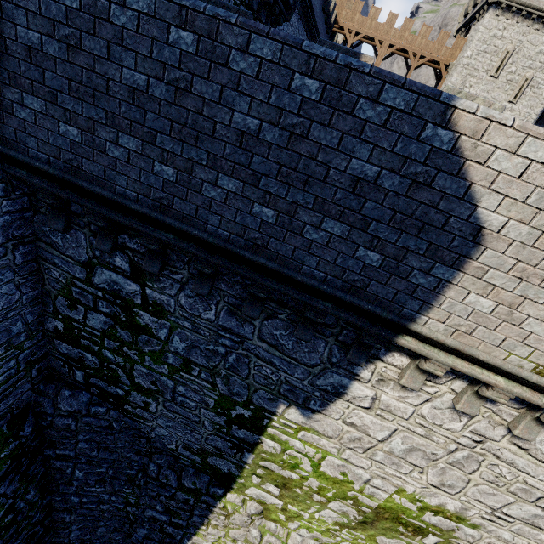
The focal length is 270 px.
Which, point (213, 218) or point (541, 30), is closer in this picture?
point (213, 218)

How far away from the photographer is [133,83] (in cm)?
338

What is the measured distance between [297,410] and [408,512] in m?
3.80

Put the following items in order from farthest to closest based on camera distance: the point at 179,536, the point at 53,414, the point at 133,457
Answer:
1. the point at 179,536
2. the point at 133,457
3. the point at 53,414

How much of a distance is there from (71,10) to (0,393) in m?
7.77

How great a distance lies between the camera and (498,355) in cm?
372

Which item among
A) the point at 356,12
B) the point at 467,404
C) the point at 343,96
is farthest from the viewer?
the point at 356,12

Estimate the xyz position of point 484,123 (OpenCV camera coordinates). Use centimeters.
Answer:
(214, -149, 273)

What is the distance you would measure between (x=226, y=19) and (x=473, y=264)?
3933mm

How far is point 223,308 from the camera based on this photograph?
5.18m

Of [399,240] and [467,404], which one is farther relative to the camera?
[467,404]

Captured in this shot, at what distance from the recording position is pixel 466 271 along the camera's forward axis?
337 cm

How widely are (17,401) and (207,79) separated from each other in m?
8.84

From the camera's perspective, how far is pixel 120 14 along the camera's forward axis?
3.11 metres

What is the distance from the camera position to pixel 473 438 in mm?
5027

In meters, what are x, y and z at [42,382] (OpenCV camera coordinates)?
(-6.35, 3.06, 7.51)

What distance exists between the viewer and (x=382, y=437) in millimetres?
5574

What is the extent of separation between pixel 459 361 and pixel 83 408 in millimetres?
8988

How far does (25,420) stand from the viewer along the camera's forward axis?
7184 millimetres

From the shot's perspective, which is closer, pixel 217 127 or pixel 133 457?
pixel 217 127

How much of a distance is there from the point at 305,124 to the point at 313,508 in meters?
9.09

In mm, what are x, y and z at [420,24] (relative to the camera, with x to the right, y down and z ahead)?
(39501, -65986, 72438)

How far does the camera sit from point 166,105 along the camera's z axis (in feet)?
11.2
